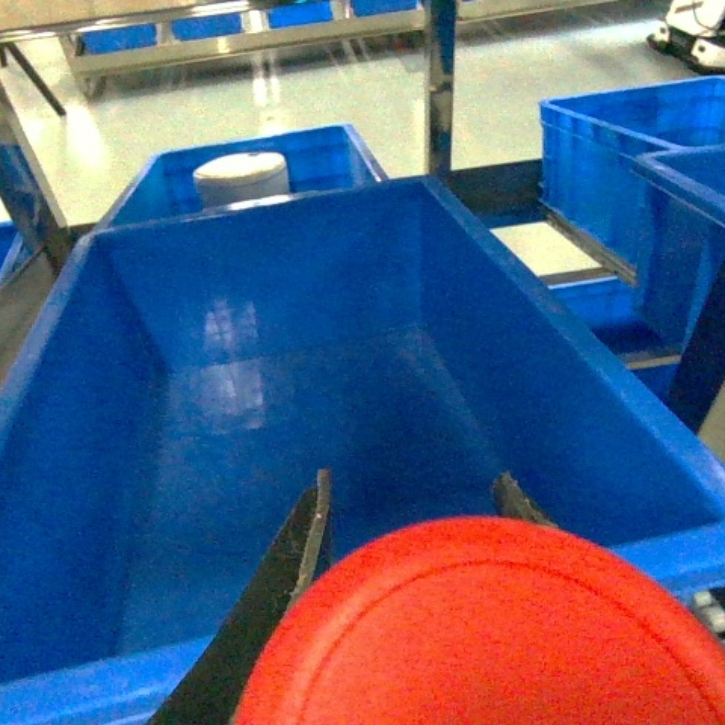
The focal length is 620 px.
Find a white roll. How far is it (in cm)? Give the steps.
Position in the image: (240, 172)
Opposite edges: (197, 187), (287, 168)
Size in pixels = √((287 - 197)² + (187 - 168)²) = 92 px
Actual size ≈ 13.5 cm
Depth = focal length × actual size / size in pixels = 620 × 13.5 / 92 = 91.0 cm
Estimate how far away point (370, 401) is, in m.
0.603
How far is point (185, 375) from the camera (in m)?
0.668
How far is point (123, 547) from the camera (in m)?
0.474
